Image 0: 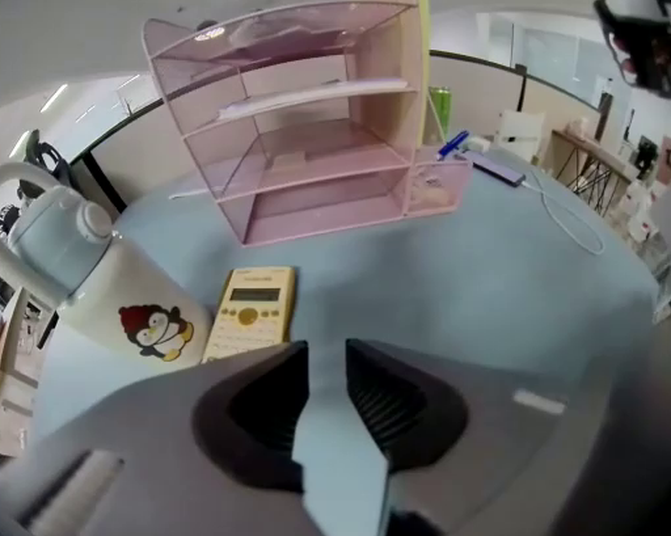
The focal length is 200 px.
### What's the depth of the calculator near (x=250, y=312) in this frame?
182 mm.

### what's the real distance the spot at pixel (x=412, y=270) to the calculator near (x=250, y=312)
173 mm.

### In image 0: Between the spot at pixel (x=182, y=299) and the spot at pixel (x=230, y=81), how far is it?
366 mm.

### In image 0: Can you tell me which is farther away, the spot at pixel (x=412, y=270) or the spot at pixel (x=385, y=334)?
The spot at pixel (x=412, y=270).

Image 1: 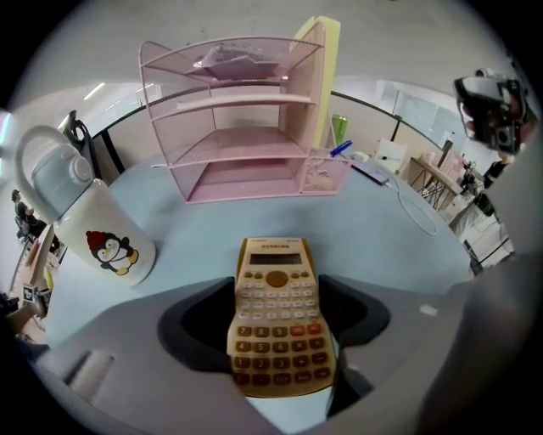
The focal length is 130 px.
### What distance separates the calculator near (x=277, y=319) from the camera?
70 mm.

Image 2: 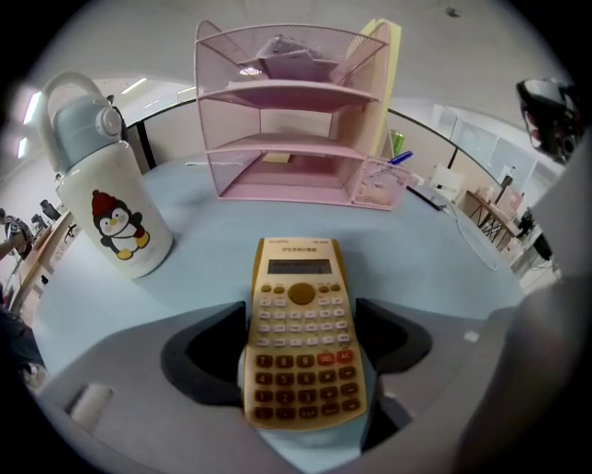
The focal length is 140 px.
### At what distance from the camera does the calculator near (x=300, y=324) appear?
66 mm.

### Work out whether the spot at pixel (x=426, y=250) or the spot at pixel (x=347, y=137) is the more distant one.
The spot at pixel (x=347, y=137).

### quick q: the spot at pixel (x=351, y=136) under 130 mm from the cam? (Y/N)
N.

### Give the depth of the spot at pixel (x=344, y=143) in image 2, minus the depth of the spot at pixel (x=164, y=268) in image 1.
116 mm.

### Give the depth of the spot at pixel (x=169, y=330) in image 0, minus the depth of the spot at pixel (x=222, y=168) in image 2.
-90 mm.

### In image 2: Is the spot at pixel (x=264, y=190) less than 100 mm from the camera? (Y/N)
N.

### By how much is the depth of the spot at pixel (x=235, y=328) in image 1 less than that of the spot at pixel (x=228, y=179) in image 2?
181 mm.

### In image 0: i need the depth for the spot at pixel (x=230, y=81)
226 mm.

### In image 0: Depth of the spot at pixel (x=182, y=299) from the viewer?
147 mm.

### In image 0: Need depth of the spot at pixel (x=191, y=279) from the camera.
232 mm.

